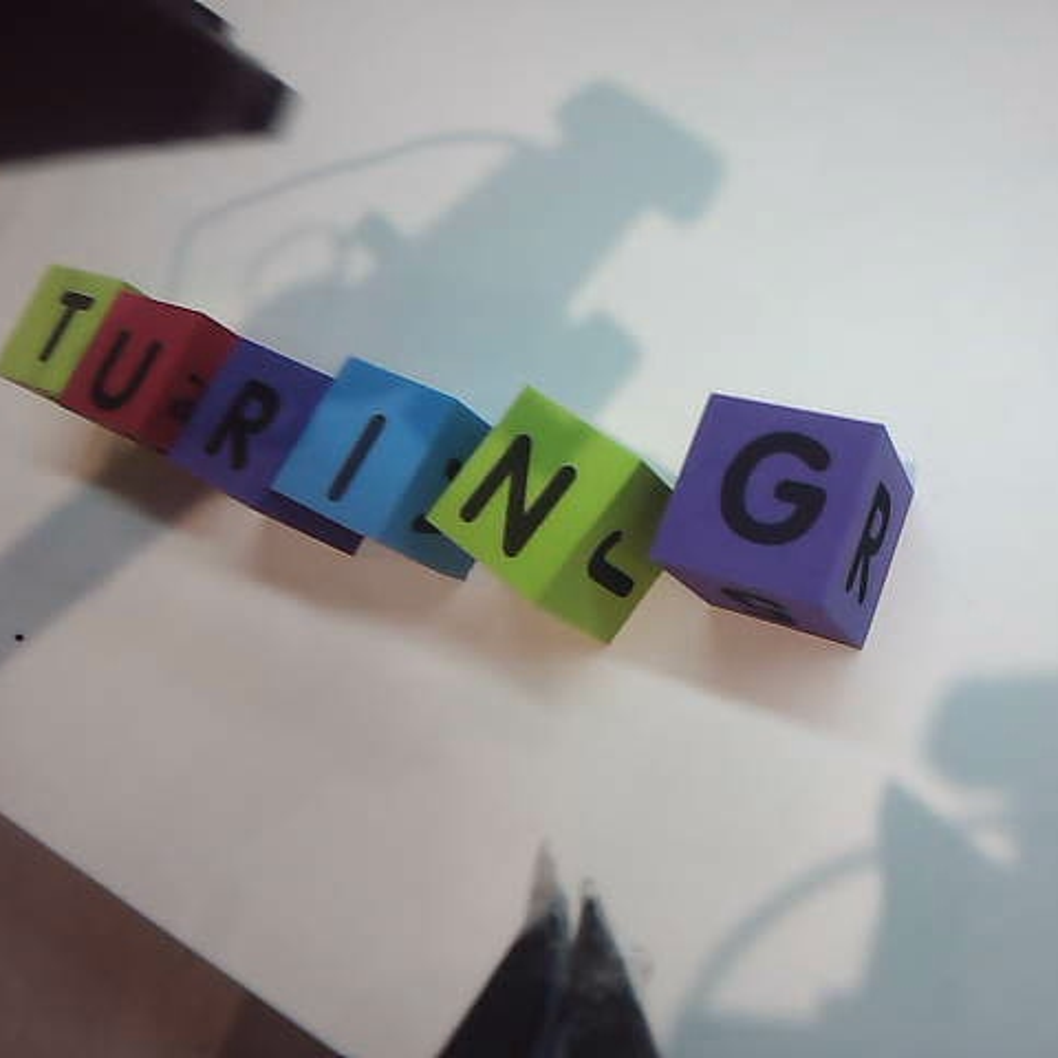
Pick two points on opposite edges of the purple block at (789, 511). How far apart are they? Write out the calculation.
Actual span: about 6.5 cm
Opposite edges: (680, 476), (894, 546)
Span in the image = sqrt((894 - 680)^2 + (546 - 476)^2) = 225 px
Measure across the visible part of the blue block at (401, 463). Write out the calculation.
Actual span: about 4.9 cm
Opposite edges: (367, 534), (437, 391)
Span in the image = sqrt((437 - 367)^2 + (534 - 391)^2) = 159 px
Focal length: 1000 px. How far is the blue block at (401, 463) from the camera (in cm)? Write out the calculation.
Distance = focal length * actual span / span in the image = 1000 * 4.9 / 159 = 30.8 cm
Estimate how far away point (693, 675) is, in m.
0.30
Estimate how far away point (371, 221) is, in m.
0.43
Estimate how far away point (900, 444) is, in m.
0.30
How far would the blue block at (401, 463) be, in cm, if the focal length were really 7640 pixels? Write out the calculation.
Distance = focal length * actual span / span in the image = 7640 * 4.9 / 159 = 235.4 cm
